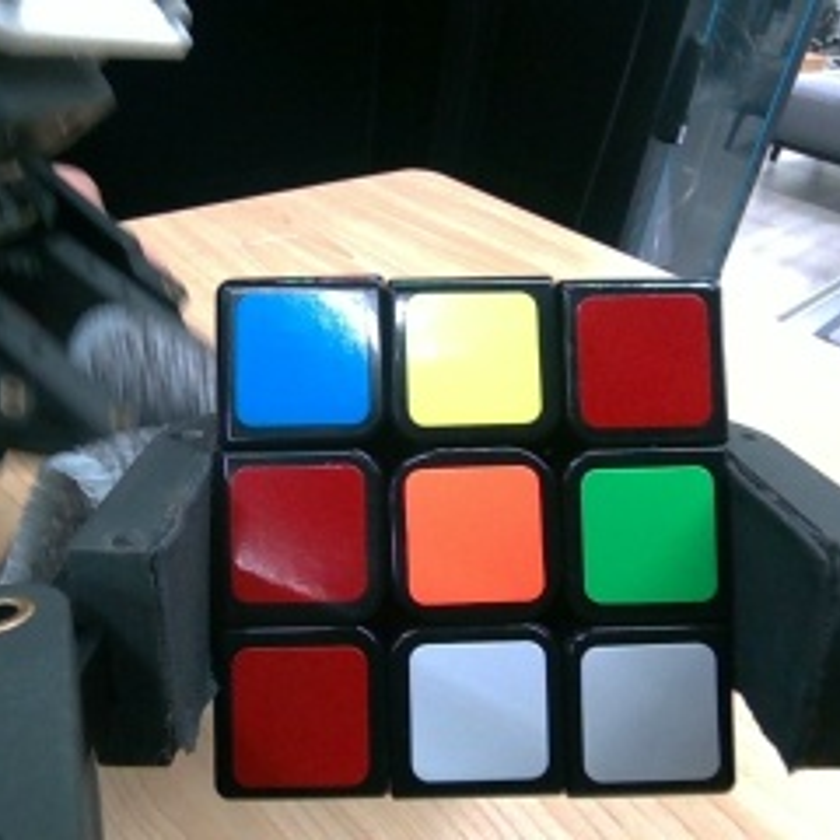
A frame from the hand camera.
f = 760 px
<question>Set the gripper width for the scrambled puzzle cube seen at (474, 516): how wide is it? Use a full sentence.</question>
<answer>To fit around the scrambled puzzle cube seen at (474, 516), the fingers should spread 5.6 centimetres.</answer>
